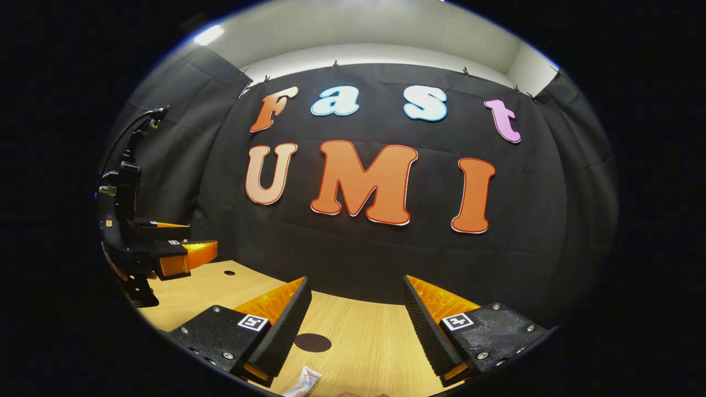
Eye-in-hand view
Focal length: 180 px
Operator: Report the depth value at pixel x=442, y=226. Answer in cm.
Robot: 53.0
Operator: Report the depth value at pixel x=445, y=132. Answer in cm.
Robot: 53.6
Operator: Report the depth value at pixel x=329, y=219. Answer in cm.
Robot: 62.4
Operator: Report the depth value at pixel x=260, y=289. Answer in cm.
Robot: 54.1
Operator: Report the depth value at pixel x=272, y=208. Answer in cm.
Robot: 68.5
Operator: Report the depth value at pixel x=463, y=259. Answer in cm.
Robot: 51.0
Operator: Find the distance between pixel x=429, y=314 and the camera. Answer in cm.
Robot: 8.0
